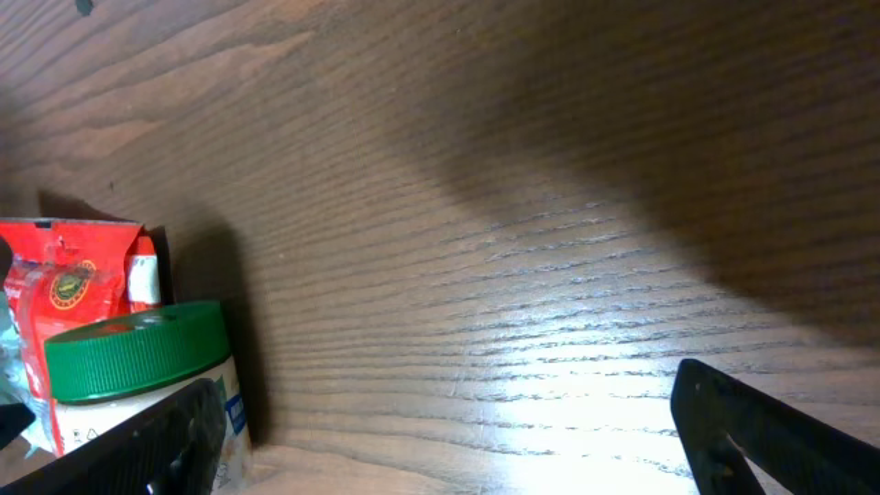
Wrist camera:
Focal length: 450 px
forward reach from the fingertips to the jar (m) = 0.061
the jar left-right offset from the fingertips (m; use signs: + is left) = 0.117
